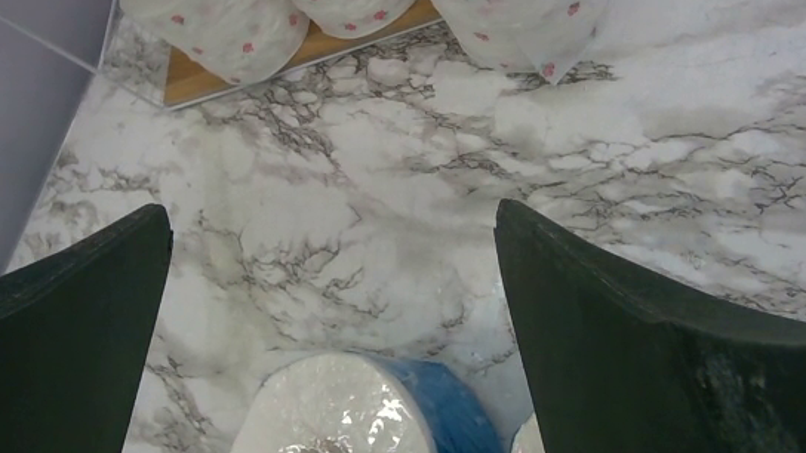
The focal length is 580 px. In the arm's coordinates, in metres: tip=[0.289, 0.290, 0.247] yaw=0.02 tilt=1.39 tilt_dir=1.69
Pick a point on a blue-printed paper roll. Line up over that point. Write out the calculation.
Blue-printed paper roll: at (341, 422)
Going straight down, the gripper lands at: (549, 339)
Gap right in the picture ~ -0.076 m
Gap up in the picture ~ -0.042 m
Picture right, in the arm's axes = (cos(yaw), sin(yaw)) = (cos(0.02), sin(0.02)) = (1.000, 0.020)
Picture up, in the arm's axes = (-sin(yaw), cos(yaw)) = (-0.020, 1.000)
Move = gap right * picture right + gap up * picture up = -0.076 * (1.000, 0.020) + (-0.042) * (-0.020, 1.000) = (-0.075, -0.044) m
Goal = tip + move = (0.289, 0.290) + (-0.075, -0.044) = (0.214, 0.246) m
Distance to move = sqrt((-0.075)**2 + (-0.044)**2) = 0.087 m
Lined up before the move (within 0.02 m)? 0.087 >= 0.02, so no
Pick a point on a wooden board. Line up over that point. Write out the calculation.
Wooden board: at (190, 85)
Going straight down, the gripper lands at: (549, 339)
Gap right in the picture ~ -0.286 m
Gap up in the picture ~ 0.254 m
Picture right, in the arm's axes = (cos(yaw), sin(yaw)) = (cos(0.02), sin(0.02)) = (1.000, 0.020)
Picture up, in the arm's axes = (-sin(yaw), cos(yaw)) = (-0.020, 1.000)
Move = gap right * picture right + gap up * picture up = -0.286 * (1.000, 0.020) + 0.254 * (-0.020, 1.000) = (-0.291, 0.248) m
Goal = tip + move = (0.289, 0.290) + (-0.291, 0.248) = (-0.002, 0.538) m
Distance to move = sqrt((-0.291)**2 + 0.248**2) = 0.382 m
Lined up before the move (within 0.02 m)? 0.382 >= 0.02, so no
